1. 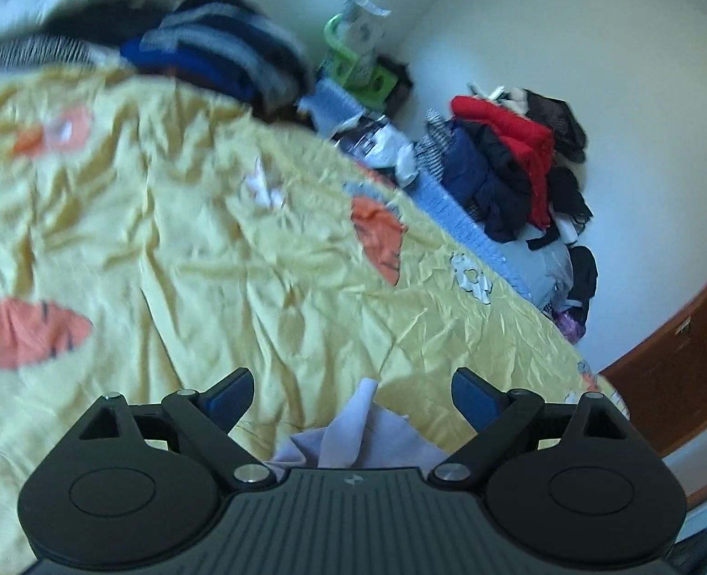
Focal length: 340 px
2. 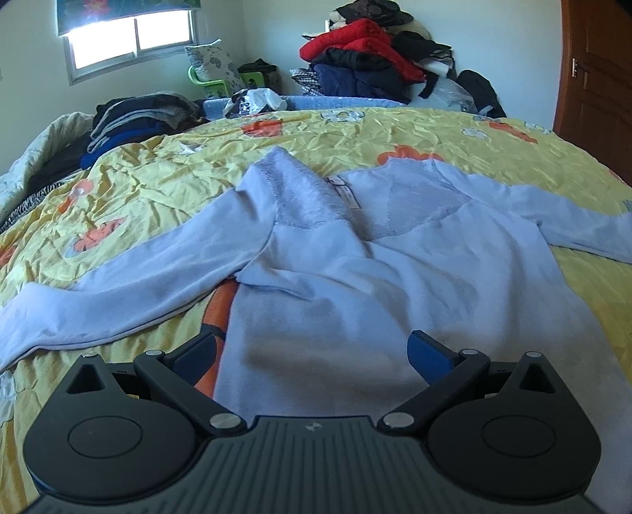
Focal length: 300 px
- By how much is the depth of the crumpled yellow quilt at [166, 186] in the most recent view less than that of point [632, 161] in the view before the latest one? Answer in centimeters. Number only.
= 99.8
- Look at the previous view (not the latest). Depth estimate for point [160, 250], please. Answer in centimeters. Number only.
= 22.0
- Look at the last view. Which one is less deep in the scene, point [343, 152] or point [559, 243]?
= point [559, 243]
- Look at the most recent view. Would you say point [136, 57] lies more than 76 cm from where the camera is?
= Yes
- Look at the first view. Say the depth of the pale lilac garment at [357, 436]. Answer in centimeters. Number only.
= 19.7
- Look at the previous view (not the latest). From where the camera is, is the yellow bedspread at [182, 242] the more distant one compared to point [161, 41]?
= No
